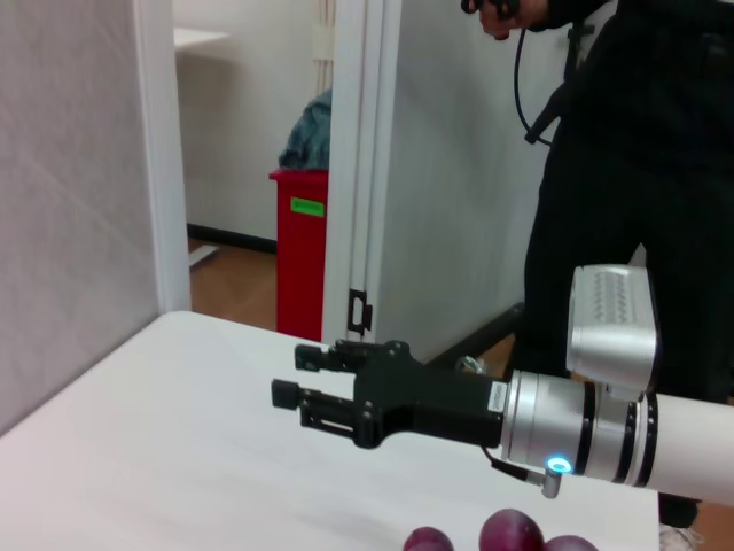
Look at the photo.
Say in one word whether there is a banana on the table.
No
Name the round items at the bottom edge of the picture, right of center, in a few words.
dark reddish-purple round fruits
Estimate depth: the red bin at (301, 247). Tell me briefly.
Somewhere near 1.75m.
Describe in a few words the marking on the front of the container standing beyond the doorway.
a bright green label
